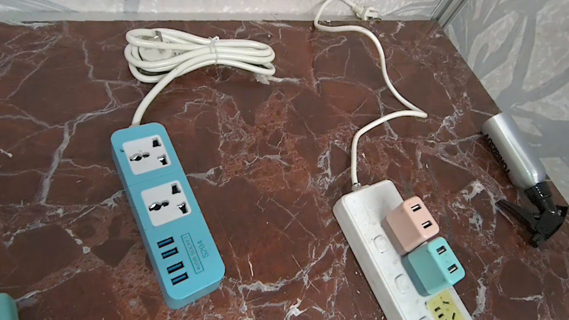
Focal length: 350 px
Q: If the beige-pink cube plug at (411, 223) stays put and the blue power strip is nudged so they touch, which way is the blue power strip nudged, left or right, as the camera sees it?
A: right
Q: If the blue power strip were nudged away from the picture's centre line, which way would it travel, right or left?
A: left
